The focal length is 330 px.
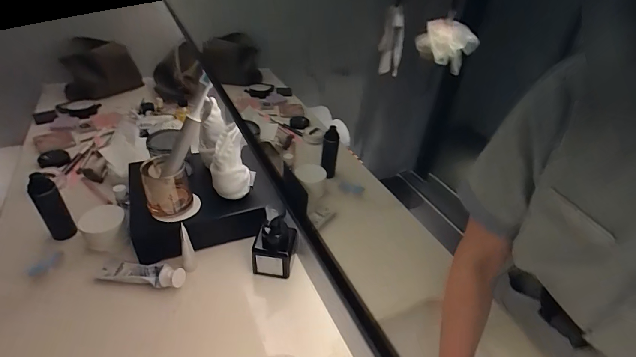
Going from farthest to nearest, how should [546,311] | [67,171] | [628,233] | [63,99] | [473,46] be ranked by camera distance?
[473,46] → [63,99] → [67,171] → [546,311] → [628,233]

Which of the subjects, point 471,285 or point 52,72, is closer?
point 471,285

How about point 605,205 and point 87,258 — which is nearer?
point 605,205

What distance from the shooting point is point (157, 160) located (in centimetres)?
63.1

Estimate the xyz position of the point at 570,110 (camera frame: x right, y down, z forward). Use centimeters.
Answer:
(23.4, -6.3, 30.6)

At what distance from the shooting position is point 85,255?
0.59 m

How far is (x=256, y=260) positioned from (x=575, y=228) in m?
0.44

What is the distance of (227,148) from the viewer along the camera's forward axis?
56.4 cm

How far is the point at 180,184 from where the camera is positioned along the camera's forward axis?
0.61 m

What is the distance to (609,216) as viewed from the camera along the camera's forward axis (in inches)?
12.33

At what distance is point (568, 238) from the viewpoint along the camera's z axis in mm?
349

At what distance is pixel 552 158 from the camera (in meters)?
0.34

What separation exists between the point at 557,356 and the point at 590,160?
13.00 inches

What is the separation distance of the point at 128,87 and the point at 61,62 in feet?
0.65

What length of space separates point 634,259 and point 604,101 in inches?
5.70

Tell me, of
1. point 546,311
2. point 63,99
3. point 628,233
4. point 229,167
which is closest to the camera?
point 628,233

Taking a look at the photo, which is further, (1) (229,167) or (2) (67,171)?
(2) (67,171)

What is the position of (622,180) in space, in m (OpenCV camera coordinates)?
(0.274, 0.002, 0.298)

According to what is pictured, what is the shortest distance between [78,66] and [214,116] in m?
0.77

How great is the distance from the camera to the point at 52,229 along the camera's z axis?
0.60 metres

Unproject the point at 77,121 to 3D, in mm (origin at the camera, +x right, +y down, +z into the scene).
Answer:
(-716, -170, 983)

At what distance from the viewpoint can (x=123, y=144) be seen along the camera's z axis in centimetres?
80.3

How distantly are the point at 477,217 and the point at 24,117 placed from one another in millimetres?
1440
